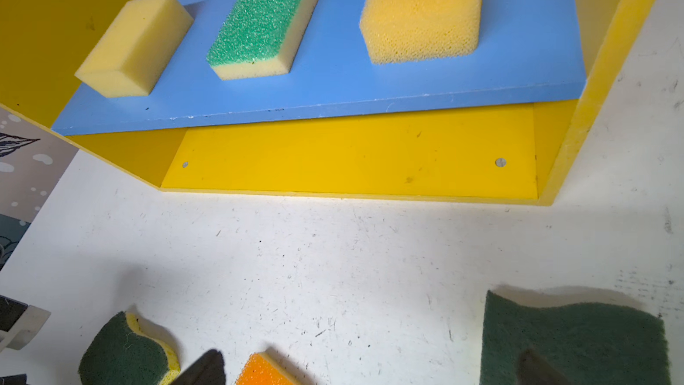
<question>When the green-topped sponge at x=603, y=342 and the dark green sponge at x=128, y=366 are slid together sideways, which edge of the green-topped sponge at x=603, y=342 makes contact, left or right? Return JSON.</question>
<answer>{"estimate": "left"}</answer>
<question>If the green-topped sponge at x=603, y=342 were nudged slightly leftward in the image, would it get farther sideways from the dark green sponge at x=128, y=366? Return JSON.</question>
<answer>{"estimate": "no"}</answer>
